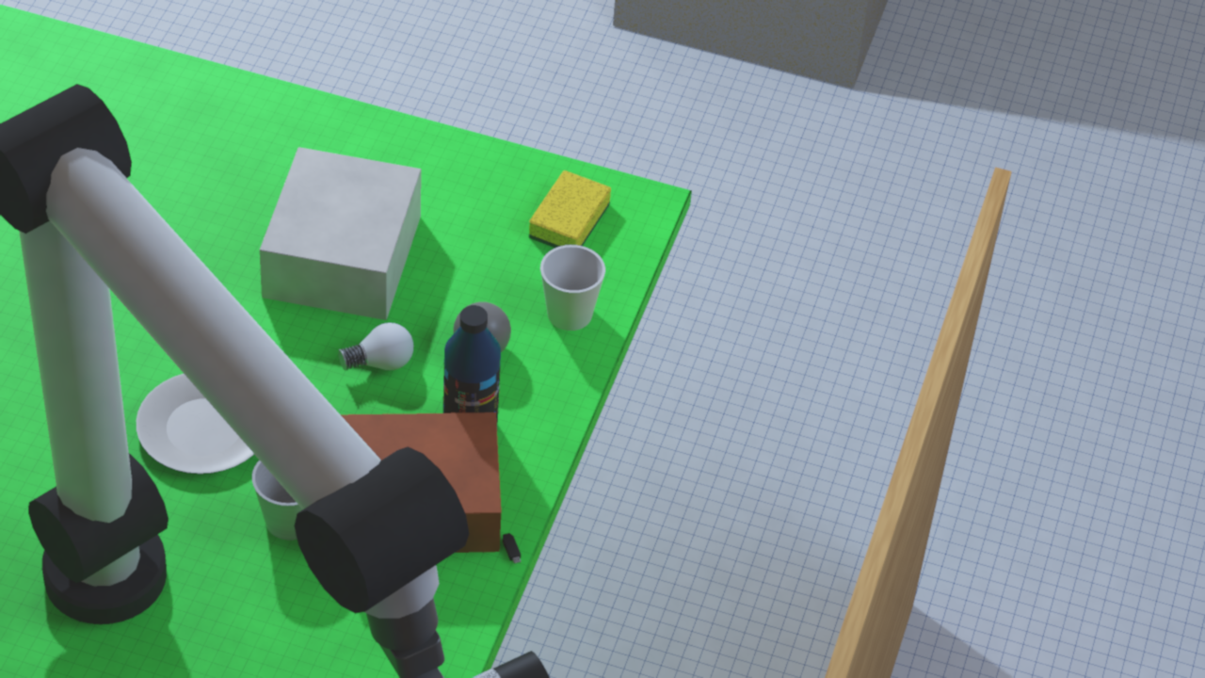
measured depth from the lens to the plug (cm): 317
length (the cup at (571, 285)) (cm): 10
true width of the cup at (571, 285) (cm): 6
